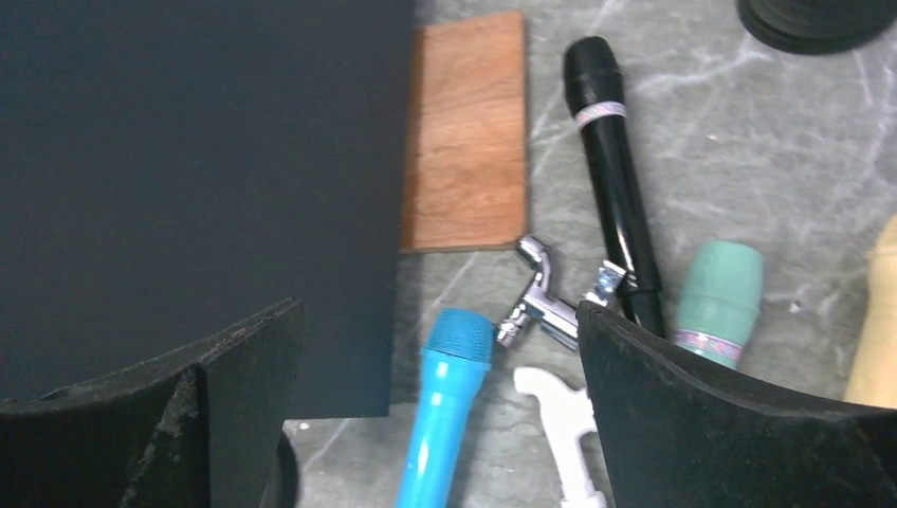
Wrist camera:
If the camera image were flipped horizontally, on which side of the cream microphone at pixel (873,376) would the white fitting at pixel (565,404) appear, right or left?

right

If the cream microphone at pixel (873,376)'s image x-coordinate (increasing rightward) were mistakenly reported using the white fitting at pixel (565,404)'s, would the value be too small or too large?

too small

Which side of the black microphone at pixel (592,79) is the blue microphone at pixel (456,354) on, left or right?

left

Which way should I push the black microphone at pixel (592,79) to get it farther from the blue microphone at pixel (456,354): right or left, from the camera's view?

right

